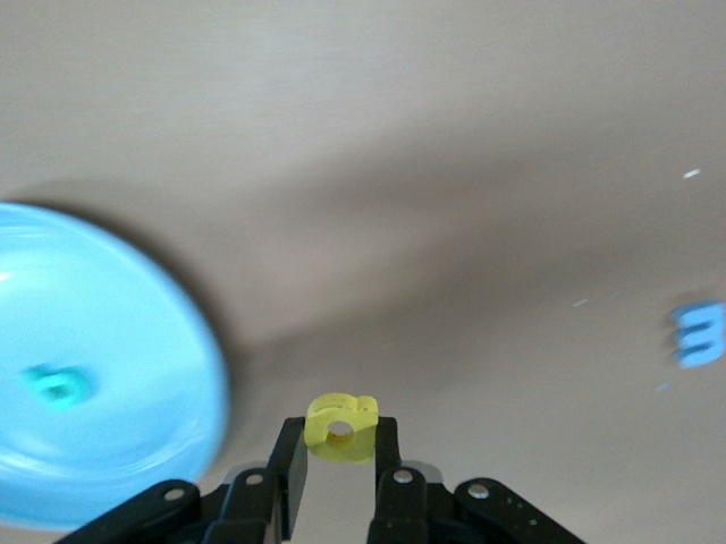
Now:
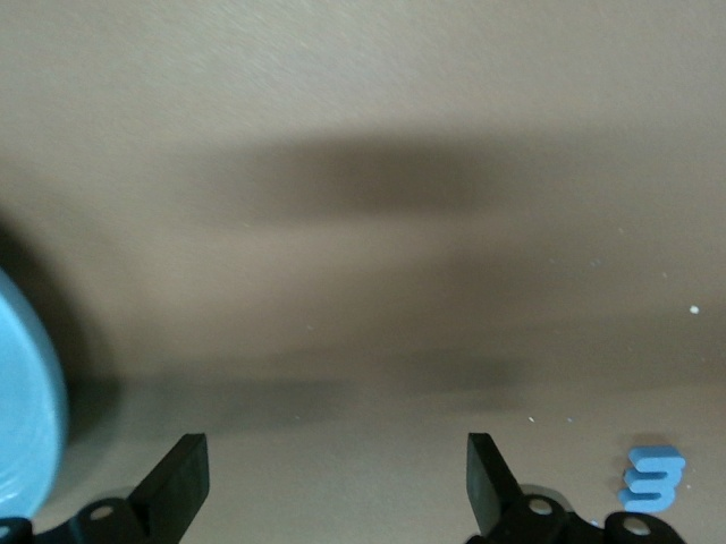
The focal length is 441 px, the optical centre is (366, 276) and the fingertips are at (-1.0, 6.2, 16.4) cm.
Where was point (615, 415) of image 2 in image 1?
[651, 279]
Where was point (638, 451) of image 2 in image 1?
[681, 306]
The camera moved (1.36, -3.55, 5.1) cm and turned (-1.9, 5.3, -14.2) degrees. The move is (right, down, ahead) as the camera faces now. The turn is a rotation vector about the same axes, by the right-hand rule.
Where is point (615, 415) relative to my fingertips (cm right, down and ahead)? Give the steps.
Same point in image 1: (651, 279)
Lens distortion: small
Corrected for the turn = (651, 279) rotated by (1.9, -5.3, 14.2) degrees = (589, 326)
Disparity in y = 326 - 415 = -89 px
Pixels from centre = 326 - 276 = 50 px
Depth = (focal length · move down - pixels from centre · move ahead) / disparity = (441 · (-3.55) - 50 · 5.1) / (-89) = (-1565.55 - 255) / (-89) = -1820.55 / (-89) = 20.5 cm
Right of the camera = (x - centre x) · depth / focal length = (615 - 366) · 20.5 / 441 = 11.6 cm
Down from the camera = (y - centre y) · depth / focal length = (415 - 276) · 20.5 / 441 = 6.5 cm
From the fingertips = (right, down, depth) - fingertips = (11.6, 6.5, 20.5) - (-1.0, 6.2, 16.4) = (12.6, 0.3, 4.1) cm
Is that point where the fingertips would close? no
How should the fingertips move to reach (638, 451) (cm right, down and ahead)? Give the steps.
Same point in image 1: (681, 306)
Lens distortion: small
Corrected for the turn = (681, 306) rotated by (1.9, -5.3, 14.2) degrees = (608, 357)
Disparity in y = 357 - 451 = -94 px
Pixels from centre = 357 - 276 = 81 px
Depth = (focal length · move down - pixels from centre · move ahead) / disparity = (441 · (-3.55) - 81 · 5.1) / (-94) = (-1565.55 - 413.1) / (-94) = -1978.65 / (-94) = 21.0 cm
Right of the camera ≈ 13.1 cm
Down from the camera ≈ 8.4 cm
From the fingertips = (right, down, depth) - fingertips = (13.1, 8.4, 21.0) - (-1.0, 6.2, 16.4) = (14.1, 2.2, 4.6) cm
Is that point where the fingertips would close? no
